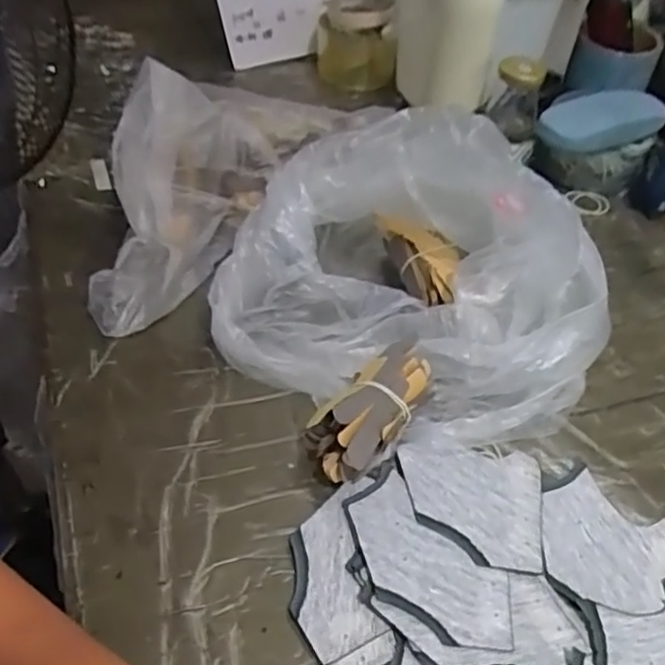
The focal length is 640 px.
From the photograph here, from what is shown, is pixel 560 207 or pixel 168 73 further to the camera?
pixel 168 73

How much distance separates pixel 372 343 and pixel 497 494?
163 mm

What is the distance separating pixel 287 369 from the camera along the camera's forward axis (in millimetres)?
524

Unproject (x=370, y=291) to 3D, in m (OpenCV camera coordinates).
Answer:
(0.032, -0.030, 0.534)

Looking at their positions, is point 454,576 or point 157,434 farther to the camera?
point 157,434

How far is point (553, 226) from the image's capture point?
1.583 ft

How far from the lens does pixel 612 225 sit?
71.0 centimetres

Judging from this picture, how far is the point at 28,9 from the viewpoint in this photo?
2.954ft

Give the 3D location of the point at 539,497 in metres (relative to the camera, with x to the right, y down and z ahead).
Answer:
(0.153, 0.123, 0.452)

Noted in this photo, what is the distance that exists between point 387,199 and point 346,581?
0.302 metres

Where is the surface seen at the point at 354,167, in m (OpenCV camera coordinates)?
(0.019, -0.127, 0.526)

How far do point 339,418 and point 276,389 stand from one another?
0.305 ft

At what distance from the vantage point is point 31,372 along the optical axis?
744 millimetres

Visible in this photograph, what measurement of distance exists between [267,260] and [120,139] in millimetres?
178

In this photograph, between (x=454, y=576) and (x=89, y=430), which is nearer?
(x=454, y=576)

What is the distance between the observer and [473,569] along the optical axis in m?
0.404

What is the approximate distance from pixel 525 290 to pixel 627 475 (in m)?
0.166

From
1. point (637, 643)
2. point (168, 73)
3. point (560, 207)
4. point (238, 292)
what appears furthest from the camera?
point (168, 73)

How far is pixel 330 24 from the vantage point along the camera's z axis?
876 mm

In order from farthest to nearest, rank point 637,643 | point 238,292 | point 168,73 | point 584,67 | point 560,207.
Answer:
1. point 584,67
2. point 168,73
3. point 238,292
4. point 560,207
5. point 637,643

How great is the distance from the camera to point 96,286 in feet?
1.890

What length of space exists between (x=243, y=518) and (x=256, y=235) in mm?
222

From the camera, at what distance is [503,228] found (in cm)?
50.5
